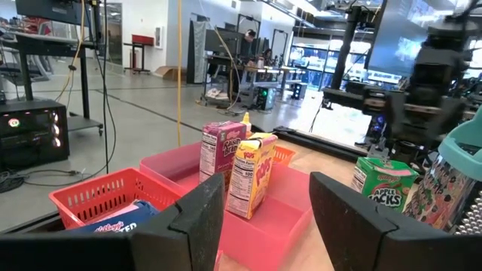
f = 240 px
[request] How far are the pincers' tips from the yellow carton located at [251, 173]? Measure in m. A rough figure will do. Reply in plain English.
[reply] The straight-line distance between the gripper tips and the yellow carton located at [251, 173] is 0.24 m.
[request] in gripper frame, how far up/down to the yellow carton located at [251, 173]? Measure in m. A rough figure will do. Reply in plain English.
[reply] The up/down move of the end effector in its own frame that lines it up with the yellow carton located at [251, 173] is 0.11 m down.
